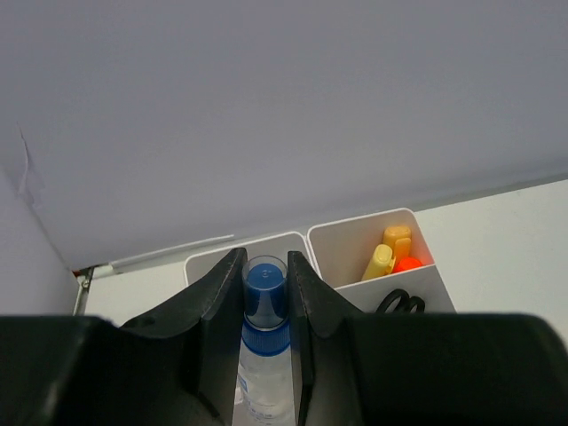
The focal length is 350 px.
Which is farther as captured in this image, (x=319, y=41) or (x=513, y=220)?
(x=513, y=220)

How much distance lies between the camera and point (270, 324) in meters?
0.130

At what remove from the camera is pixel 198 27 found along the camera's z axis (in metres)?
0.308

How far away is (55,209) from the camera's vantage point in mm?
390

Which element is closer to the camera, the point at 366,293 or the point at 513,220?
the point at 366,293

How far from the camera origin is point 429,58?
14.98 inches

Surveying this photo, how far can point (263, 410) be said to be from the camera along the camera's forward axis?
168mm

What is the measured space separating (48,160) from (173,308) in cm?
35.2

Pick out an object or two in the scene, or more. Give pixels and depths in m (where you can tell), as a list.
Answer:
- yellow stick (382, 260): 0.270 m
- orange marker (409, 264): 0.283 m
- small blue-capped bottle (264, 307): 0.125 m
- black scissors (400, 306)

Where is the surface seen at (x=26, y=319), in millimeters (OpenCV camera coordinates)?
(-25, 10, 34)

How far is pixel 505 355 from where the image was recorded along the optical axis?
3.2cm

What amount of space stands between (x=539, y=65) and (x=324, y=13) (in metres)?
0.291

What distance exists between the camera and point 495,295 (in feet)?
1.244

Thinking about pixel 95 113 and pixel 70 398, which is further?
pixel 95 113

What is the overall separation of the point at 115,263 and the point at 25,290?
0.394 ft

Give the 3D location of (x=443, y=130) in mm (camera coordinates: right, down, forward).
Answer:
(215, -115, 454)

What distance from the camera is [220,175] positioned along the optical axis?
0.418 meters

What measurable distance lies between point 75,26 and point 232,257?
277 millimetres
